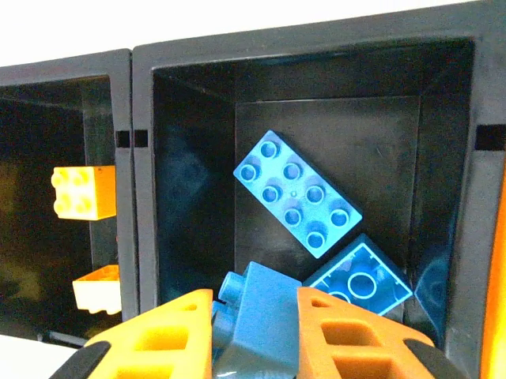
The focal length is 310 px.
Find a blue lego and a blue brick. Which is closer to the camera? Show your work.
Blue lego: at (301, 199), depth ≈ 15.5 cm
Blue brick: at (255, 325), depth ≈ 8.0 cm
Compare the depths: 8.0 < 15.5
Closer to the camera: blue brick
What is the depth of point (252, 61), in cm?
10.2
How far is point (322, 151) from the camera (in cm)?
16.8
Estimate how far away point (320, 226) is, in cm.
15.4
